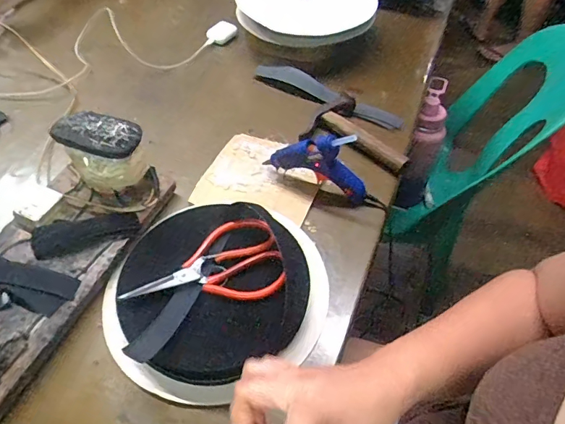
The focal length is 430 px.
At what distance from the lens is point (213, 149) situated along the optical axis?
66.5 cm

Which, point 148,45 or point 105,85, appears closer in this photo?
point 105,85

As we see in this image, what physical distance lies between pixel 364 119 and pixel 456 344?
428mm

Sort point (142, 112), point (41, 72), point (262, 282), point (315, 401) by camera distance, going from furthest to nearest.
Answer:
point (41, 72), point (142, 112), point (262, 282), point (315, 401)

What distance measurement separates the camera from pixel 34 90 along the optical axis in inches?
29.44

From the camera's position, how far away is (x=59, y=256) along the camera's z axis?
1.625ft

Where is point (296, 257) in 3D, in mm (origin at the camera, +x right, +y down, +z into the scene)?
(17, 53, 500)

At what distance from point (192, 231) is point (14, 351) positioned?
0.217 meters

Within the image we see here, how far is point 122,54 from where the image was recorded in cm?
80.1

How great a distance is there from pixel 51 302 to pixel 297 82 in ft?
1.630

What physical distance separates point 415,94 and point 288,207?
536 millimetres

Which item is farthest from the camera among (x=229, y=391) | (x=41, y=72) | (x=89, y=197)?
(x=41, y=72)

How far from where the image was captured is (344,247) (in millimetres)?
546

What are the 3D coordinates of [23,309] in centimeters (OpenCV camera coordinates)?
(-27.3, 10.3, 45.2)

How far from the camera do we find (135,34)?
1.117 m

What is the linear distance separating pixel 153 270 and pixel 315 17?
0.577 metres

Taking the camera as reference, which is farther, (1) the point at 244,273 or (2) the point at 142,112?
(2) the point at 142,112

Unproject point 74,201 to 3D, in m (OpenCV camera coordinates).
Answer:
(-0.266, -0.013, 0.547)

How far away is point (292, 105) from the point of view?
0.725 m

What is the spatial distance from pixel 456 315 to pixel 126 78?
67.2cm

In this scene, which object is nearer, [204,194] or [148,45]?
[204,194]

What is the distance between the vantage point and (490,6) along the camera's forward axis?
2.053 metres

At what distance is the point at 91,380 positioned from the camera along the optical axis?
0.439m
